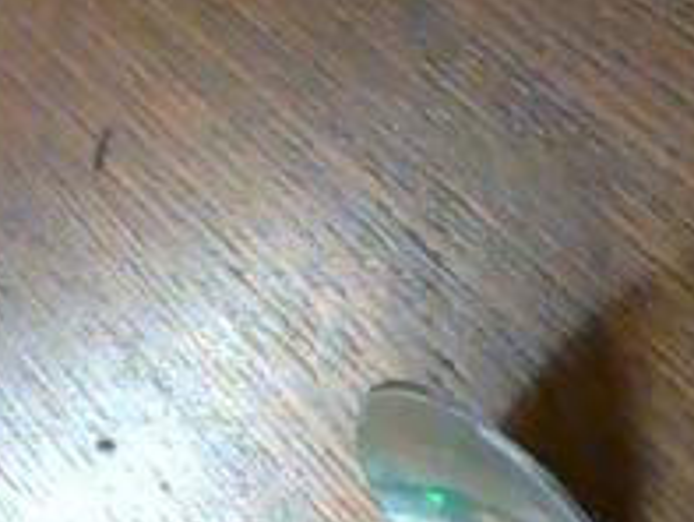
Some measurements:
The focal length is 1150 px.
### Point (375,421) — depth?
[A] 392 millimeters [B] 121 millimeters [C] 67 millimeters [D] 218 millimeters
[B] 121 millimeters

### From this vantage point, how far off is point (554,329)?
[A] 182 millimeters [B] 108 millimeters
[B] 108 millimeters

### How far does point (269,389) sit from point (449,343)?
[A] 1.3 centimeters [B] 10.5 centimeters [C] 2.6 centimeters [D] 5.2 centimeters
[C] 2.6 centimeters

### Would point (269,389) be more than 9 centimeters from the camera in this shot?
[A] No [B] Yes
[B] Yes

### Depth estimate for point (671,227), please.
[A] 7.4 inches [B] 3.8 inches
[B] 3.8 inches

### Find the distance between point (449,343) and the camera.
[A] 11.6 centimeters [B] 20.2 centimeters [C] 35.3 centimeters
[A] 11.6 centimeters

